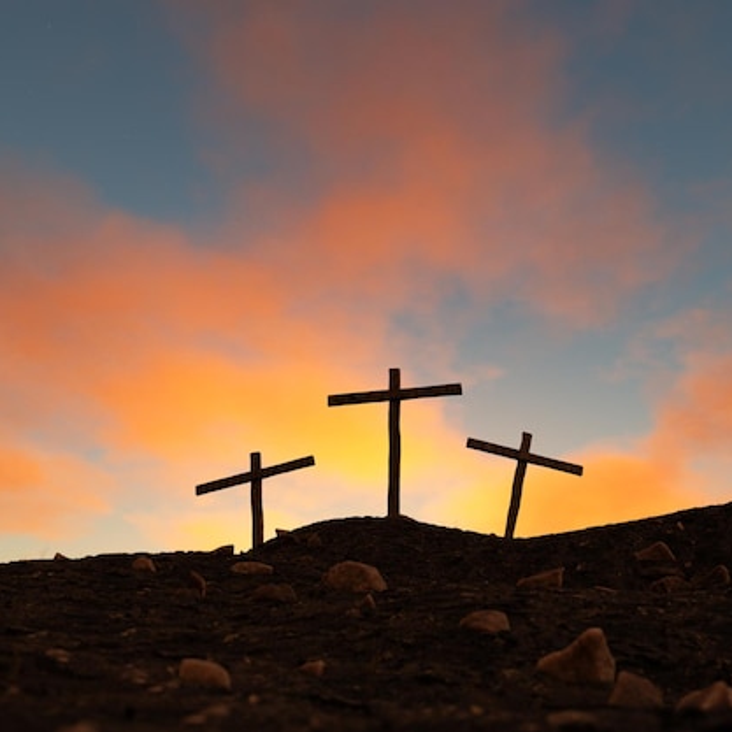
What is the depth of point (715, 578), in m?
8.35
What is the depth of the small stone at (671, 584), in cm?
851.2
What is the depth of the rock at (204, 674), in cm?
452.7
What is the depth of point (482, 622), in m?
5.99
